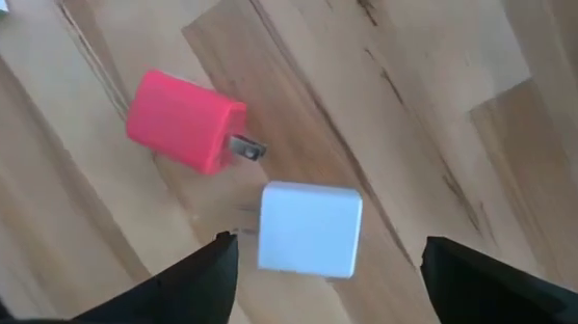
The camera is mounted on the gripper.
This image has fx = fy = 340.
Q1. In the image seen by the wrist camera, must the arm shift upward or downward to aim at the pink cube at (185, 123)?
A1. Up.

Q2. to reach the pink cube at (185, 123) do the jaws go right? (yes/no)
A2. No.

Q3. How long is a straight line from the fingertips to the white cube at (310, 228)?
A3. 37 mm.

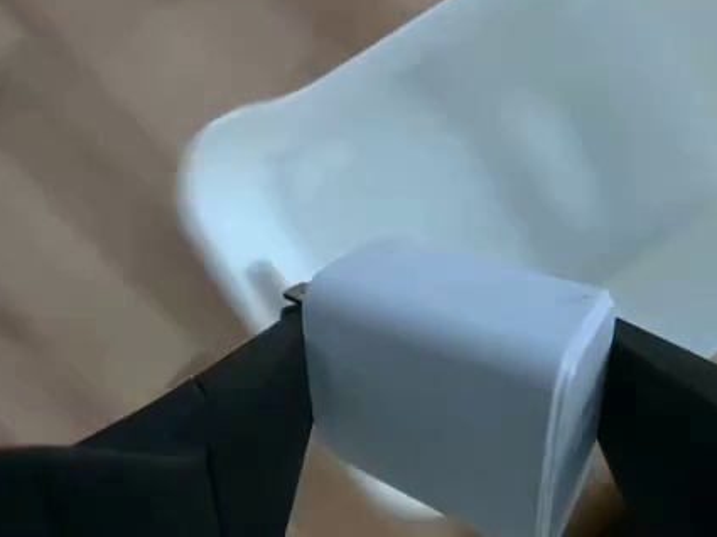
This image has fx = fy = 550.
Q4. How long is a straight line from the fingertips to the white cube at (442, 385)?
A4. 27 mm.

